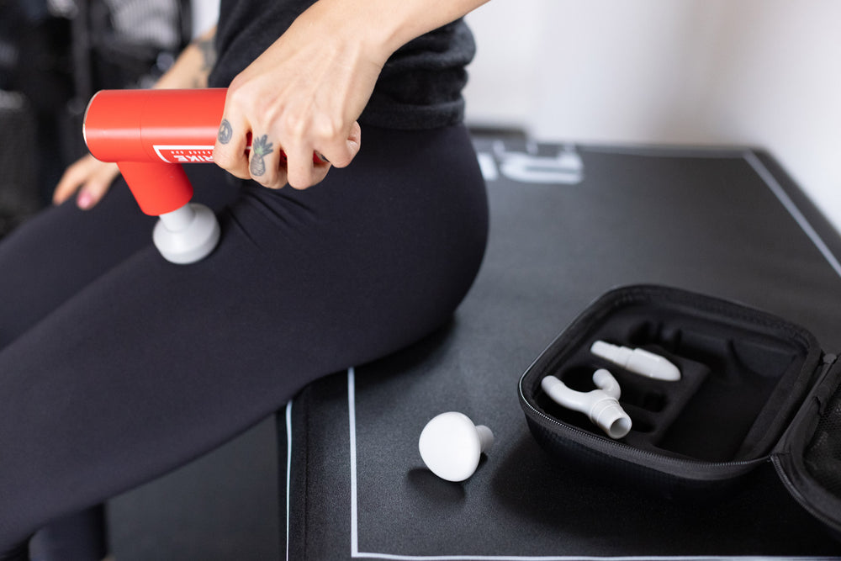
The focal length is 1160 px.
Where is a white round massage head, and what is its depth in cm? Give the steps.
Pixel: (453, 445)
Opposite edges: (420, 457), (491, 432)
Apparent size = √((491 - 420)² + (457 - 432)²) = 75 px
True size ≈ 4.5 cm
Distance = focal length · true size / apparent size = 1160 · 4.5 / 75 = 69.6 cm
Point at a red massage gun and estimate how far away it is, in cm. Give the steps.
Pixel: (161, 157)
Opposite edges: (134, 90), (200, 258)
Apparent size = √((200 - 134)² + (258 - 90)²) = 180 px
True size ≈ 10.4 cm
Distance = focal length · true size / apparent size = 1160 · 10.4 / 180 = 67.0 cm
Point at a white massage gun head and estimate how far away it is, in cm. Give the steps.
Pixel: (593, 402)
Opposite edges: (543, 378), (630, 420)
Apparent size = √((630 - 543)² + (420 - 378)²) = 97 px
True size ≈ 5.7 cm
Distance = focal length · true size / apparent size = 1160 · 5.7 / 97 = 68.2 cm
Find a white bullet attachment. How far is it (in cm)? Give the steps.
Pixel: (637, 361)
Opposite edges: (591, 346), (679, 375)
Apparent size = √((679 - 591)² + (375 - 346)²) = 93 px
True size ≈ 6.0 cm
Distance = focal length · true size / apparent size = 1160 · 6.0 / 93 = 74.8 cm
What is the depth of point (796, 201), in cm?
104.1
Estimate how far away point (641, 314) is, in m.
0.795
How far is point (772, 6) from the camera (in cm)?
109.3
